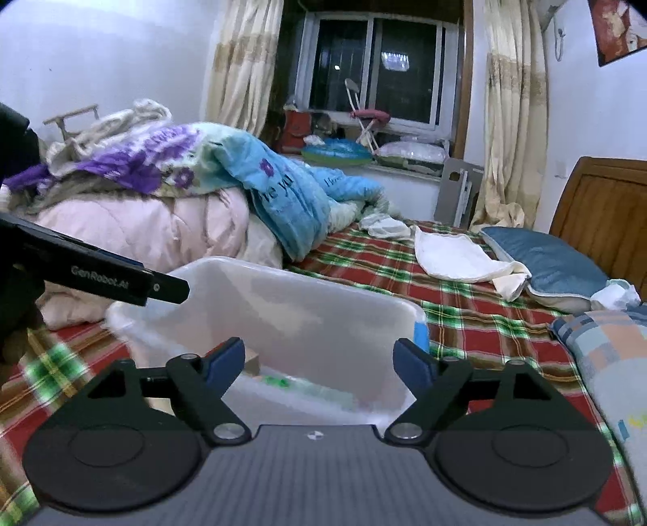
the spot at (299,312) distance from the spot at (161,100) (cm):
215
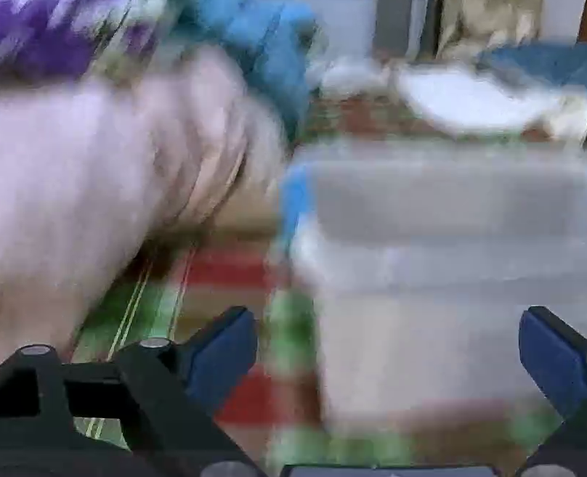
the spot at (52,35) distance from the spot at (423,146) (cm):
62
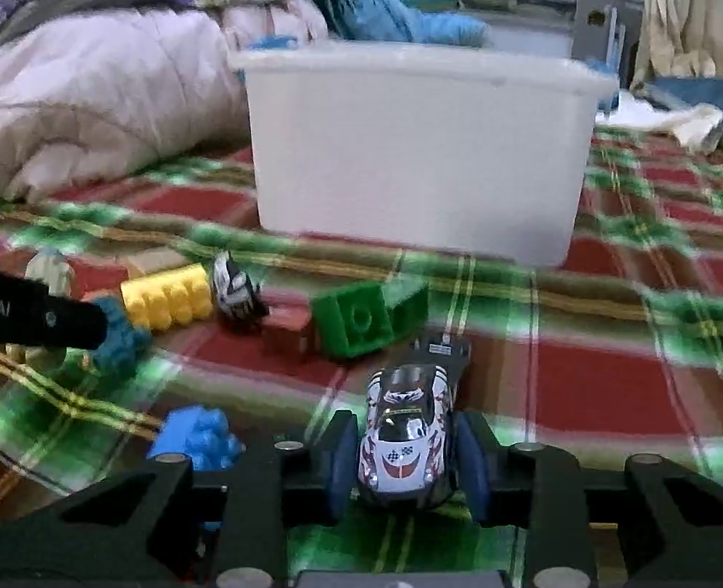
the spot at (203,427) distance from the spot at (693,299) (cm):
32
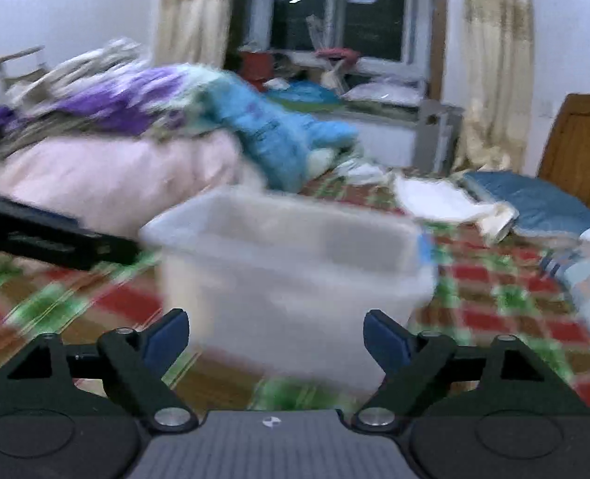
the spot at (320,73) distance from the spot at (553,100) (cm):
173
